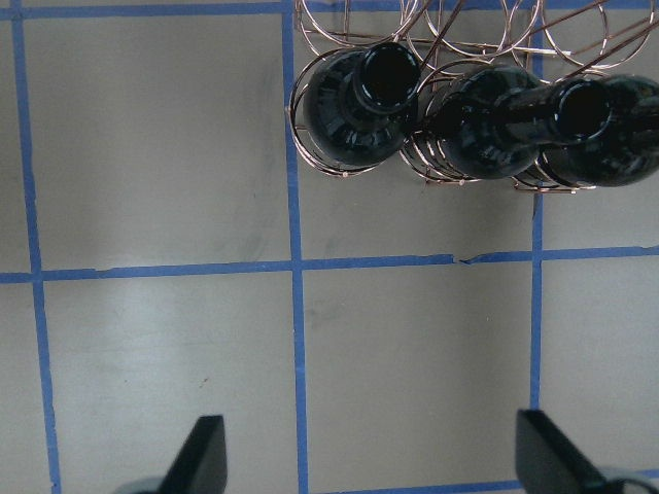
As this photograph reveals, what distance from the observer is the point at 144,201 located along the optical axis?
0.44 meters

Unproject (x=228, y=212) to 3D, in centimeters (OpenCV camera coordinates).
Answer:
(-10.2, -3.0, 44.9)

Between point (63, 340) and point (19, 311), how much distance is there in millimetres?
49

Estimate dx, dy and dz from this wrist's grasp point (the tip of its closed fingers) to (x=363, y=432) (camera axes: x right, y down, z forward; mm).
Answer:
(18, 130, 318)

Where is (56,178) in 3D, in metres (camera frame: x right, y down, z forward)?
(-0.258, -0.060, 0.437)

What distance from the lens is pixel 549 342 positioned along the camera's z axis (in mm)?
479

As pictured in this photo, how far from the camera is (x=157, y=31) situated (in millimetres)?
429

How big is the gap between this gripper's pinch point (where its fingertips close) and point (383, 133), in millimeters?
175

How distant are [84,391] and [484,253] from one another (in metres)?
0.41

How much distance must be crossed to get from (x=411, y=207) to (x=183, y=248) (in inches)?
8.66

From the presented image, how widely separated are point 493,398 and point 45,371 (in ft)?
1.44

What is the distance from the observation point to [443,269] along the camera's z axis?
1.528ft

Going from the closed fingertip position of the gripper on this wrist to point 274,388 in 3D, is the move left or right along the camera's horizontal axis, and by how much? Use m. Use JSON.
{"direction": "left", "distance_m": 0.071}

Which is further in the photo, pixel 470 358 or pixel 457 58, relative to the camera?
pixel 470 358

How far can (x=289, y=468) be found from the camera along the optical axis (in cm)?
47.7

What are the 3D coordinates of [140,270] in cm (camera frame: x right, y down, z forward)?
(-18.4, 2.5, 45.0)

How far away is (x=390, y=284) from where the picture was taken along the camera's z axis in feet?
1.52

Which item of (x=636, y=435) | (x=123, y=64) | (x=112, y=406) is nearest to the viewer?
(x=123, y=64)

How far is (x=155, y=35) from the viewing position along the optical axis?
1.410 ft

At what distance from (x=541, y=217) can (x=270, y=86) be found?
289mm

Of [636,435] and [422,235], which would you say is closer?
[422,235]

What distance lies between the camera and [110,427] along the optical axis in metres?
0.46

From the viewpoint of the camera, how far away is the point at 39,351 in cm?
45.2

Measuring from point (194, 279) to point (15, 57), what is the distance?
0.837 feet

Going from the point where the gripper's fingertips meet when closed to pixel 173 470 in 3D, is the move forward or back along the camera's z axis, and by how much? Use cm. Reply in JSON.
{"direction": "back", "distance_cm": 4.7}

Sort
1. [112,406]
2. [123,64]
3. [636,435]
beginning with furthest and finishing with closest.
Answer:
[636,435] → [112,406] → [123,64]

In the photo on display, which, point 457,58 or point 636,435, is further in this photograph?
point 636,435
